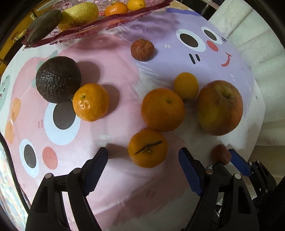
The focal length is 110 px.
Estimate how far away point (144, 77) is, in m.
0.134
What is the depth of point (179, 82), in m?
0.115
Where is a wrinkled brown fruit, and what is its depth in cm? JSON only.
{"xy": [142, 49], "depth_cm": 11.5}
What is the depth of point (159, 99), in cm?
9.7
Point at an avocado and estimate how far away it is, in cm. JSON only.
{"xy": [58, 79], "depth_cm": 8.0}
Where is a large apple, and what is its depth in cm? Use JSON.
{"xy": [219, 107], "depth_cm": 8.8}
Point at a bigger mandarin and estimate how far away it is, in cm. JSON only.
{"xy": [163, 109], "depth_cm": 9.5}
